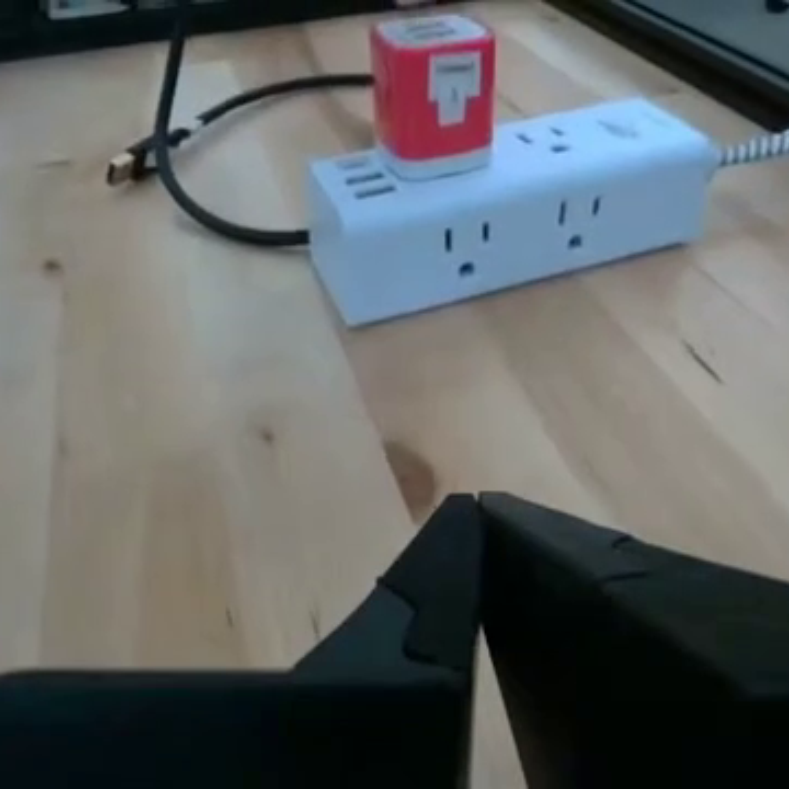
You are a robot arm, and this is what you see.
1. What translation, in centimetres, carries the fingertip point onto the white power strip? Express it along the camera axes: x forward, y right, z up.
(11.8, 4.8, 8.4)
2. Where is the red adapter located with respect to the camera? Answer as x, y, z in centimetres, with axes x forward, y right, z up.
(19.2, 0.8, 9.4)
